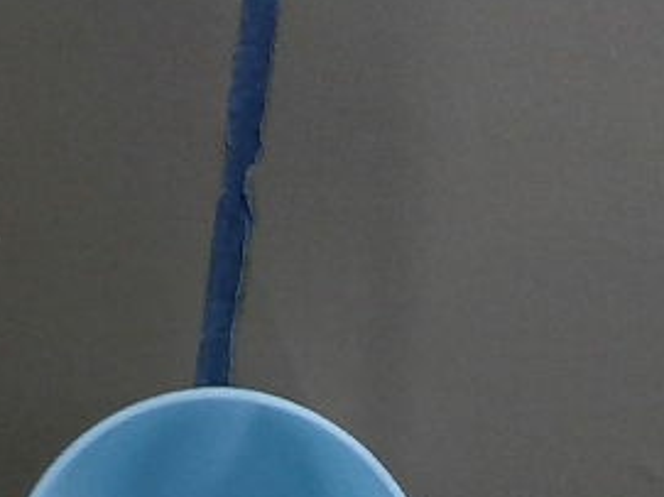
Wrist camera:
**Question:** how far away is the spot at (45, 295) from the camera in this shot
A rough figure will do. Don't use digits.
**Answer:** Two hundred eighty-three millimetres.

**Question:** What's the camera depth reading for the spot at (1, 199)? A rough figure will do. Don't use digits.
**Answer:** Two hundred eighty-two millimetres.

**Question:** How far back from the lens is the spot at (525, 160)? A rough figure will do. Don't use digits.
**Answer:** Two hundred ninety millimetres.

